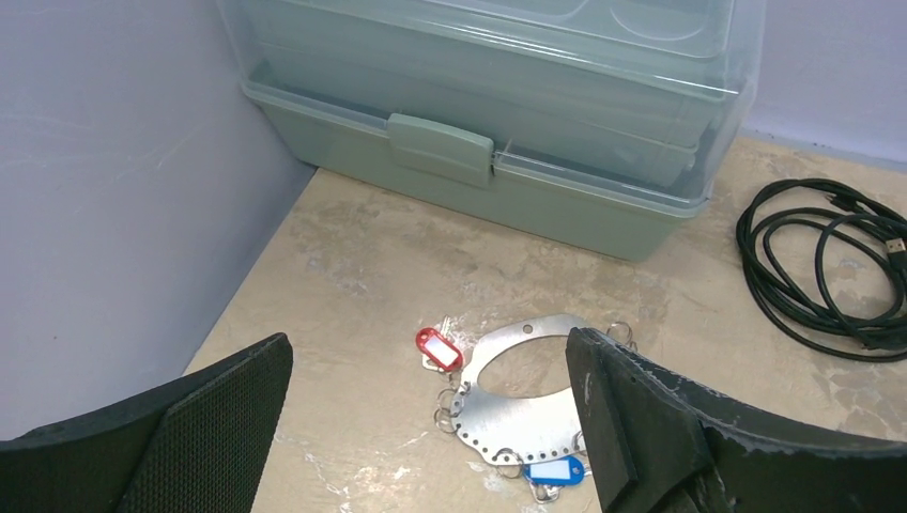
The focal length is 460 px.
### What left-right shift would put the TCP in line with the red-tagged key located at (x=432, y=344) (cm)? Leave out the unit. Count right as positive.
-1.7

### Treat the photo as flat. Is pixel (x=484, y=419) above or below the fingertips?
Below

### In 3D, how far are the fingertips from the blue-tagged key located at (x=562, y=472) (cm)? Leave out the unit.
26.9

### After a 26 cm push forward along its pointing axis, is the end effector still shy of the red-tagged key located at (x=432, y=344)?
No

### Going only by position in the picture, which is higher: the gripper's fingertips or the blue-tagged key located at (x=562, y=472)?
The gripper's fingertips

